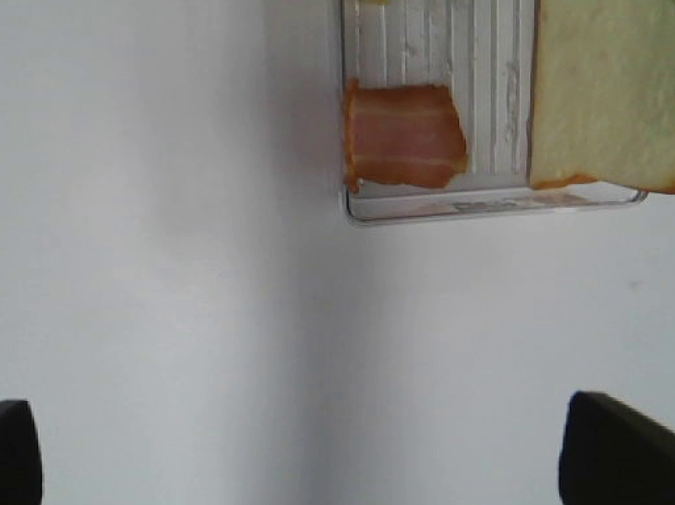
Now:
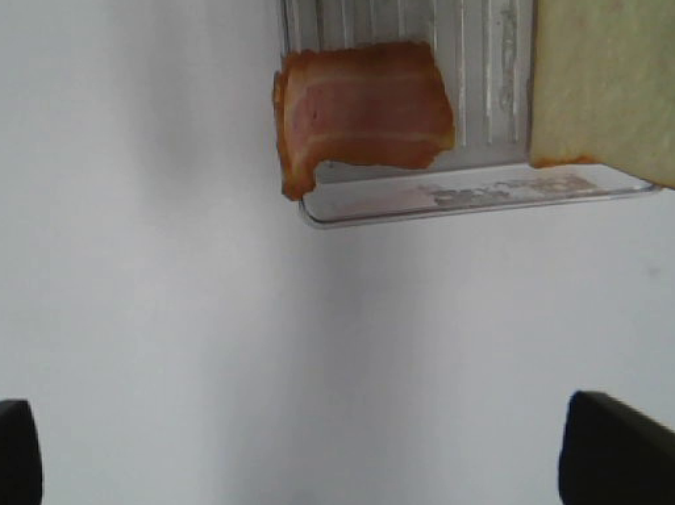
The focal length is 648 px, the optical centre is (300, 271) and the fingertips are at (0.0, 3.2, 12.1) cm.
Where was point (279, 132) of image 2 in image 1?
[346, 134]
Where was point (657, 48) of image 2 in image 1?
[636, 84]
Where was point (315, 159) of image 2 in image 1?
[354, 175]
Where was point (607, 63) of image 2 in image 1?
[595, 100]
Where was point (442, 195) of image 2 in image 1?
[460, 205]
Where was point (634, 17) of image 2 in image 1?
[617, 63]
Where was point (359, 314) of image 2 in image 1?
[384, 312]
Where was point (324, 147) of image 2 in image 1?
[361, 166]
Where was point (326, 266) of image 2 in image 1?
[358, 267]
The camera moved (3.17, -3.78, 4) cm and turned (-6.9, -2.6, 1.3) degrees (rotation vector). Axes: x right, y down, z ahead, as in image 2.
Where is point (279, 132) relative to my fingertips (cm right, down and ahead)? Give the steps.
Match in image 1: (346, 134)
Lens distortion: small
With the camera's turn undone = (346, 134) rotated by (6.9, 2.6, -1.3) degrees = (374, 48)
Shift in x = 374 − 279 = 95 px
Pixels from centre = 374 − 300 = 74 px
Depth = (focal length × move right − pixels from centre × move ahead) / shift = (648 × 3.17 − 74 × 4) / 95 = (2054.16 − 296) / 95 = 1758.16 / 95 = 18.5 cm
Right of the camera = (x − centre x) × depth / focal length = (279 − 300) × 18.5 / 648 = -0.6 cm
Down from the camera = (y − centre y) × depth / focal length = (132 − 271) × 18.5 / 648 = -4.0 cm
From the fingertips = (right, down, depth) − fingertips = (-0.6, -4.0, 18.5) − (0.0, 3.2, 12.1) = (-0.6, -7.2, 6.4) cm
Between the fingers? no
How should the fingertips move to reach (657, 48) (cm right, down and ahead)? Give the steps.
Match in image 1: (636, 84)
Lens distortion: small
With the camera's turn undone = (636, 84) rotated by (6.9, 2.6, -1.3) degrees = (685, -19)
Shift in y = -19 − 48 = -67 px
Pixels from centre = -19 − 271 = -290 px
Depth = (focal length × move down − pixels from centre × move ahead) / shift = (648 × (-3.78) − (-290) × 4) / (-67) = (-2449.44 − (-1160)) / (-67) = -1289.44 / (-67) = 19.2 cm
Right of the camera = (x − centre x) × depth / focal length = (657 − 300) × 19.2 / 648 = 10.6 cm
Down from the camera = (y − centre y) × depth / focal length = (48 − 271) × 19.2 / 648 = -6.6 cm
From the fingertips = (right, down, depth) − fingertips = (10.6, -6.6, 19.2) − (0.0, 3.2, 12.1) = (10.6, -9.8, 7.1) cm
Between the fingers? no
